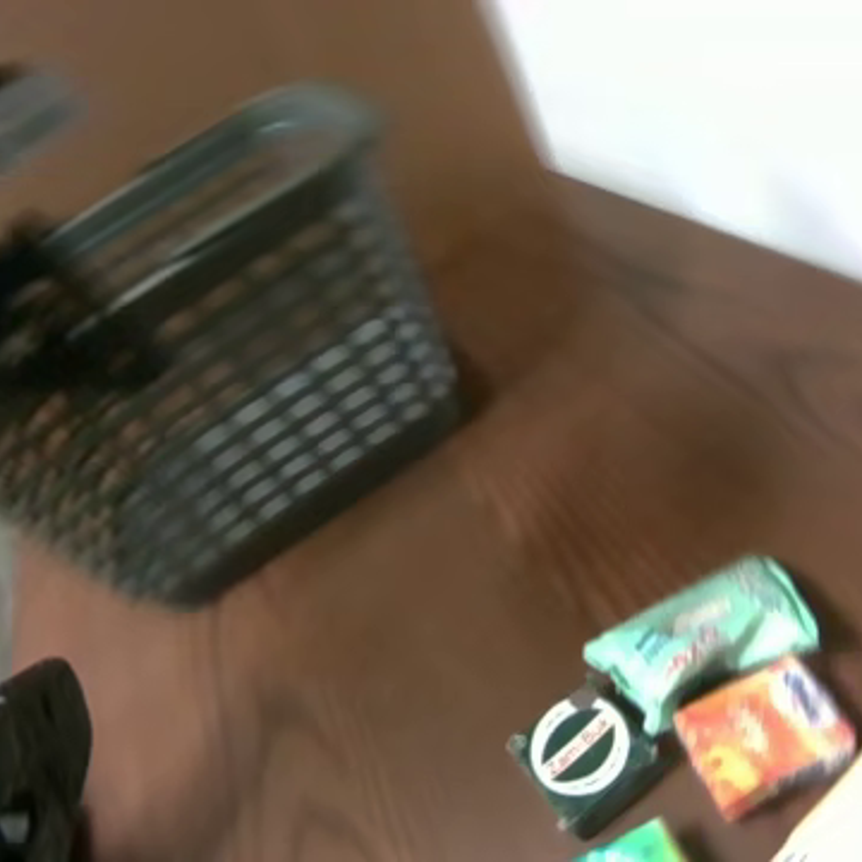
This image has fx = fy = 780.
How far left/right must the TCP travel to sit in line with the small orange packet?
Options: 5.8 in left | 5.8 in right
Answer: 5.8 in right
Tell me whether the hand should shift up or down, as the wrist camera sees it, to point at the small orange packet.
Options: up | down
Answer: down
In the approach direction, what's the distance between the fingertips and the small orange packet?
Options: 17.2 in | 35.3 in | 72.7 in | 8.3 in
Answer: 8.3 in
